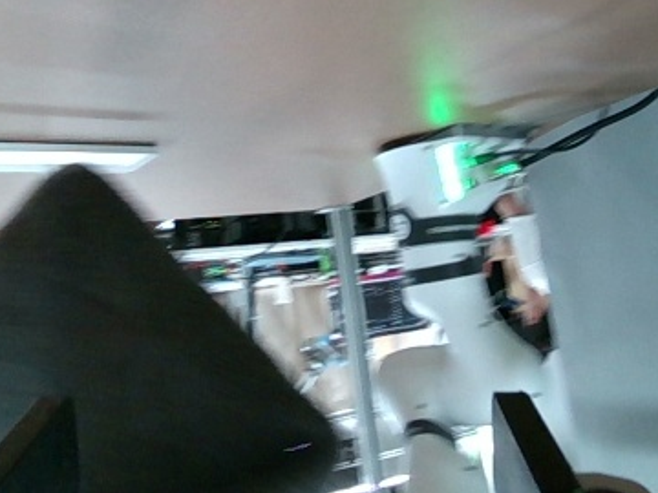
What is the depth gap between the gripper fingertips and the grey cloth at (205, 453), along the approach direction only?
Approx. 5 centimetres.
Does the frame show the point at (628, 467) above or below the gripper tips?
The point at (628, 467) appears below the gripper tips in the frame.
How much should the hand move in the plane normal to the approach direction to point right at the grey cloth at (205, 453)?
Move 3 centimetres left and 4 centimetres down.
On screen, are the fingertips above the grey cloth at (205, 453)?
Yes.
